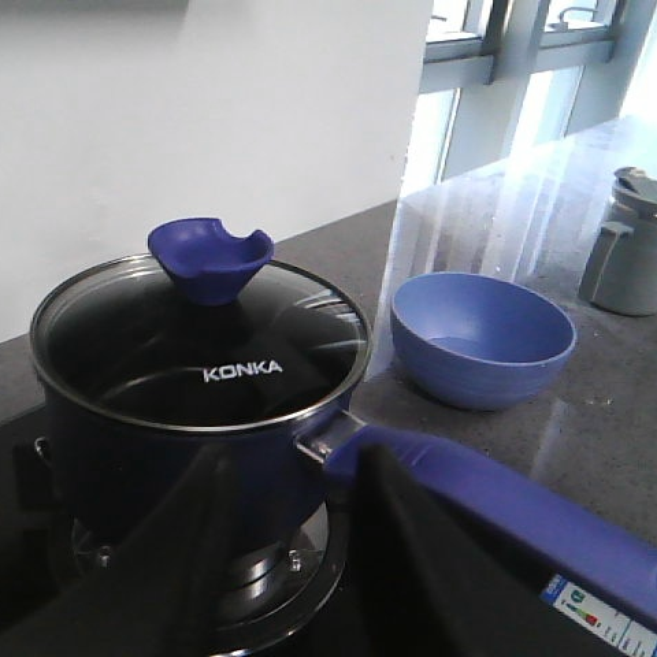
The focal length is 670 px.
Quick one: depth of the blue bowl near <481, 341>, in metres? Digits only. 0.609
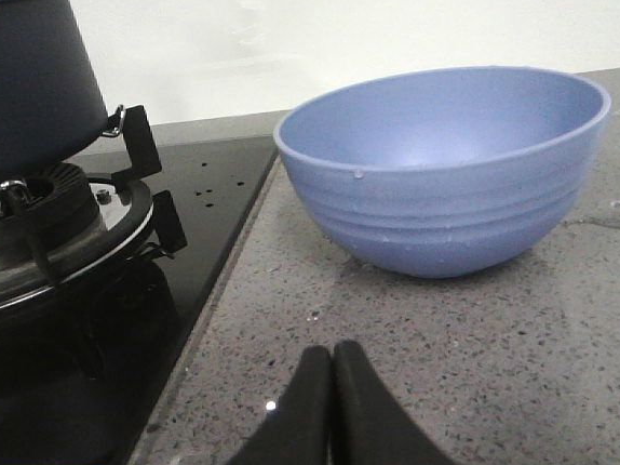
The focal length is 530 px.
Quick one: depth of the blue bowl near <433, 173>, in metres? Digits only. 0.185
